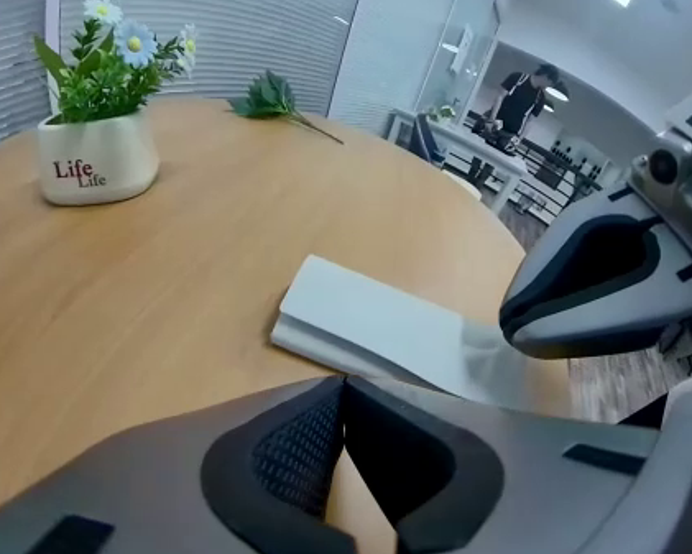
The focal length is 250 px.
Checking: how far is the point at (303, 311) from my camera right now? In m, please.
~0.146 m
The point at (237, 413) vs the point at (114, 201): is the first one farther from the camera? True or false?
False
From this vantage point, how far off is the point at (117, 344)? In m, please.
~0.112 m
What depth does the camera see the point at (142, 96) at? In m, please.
~0.154 m
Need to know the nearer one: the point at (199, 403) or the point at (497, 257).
The point at (199, 403)
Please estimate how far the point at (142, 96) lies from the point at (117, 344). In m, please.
~0.217 m
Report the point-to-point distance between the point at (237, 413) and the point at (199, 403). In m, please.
~0.062 m
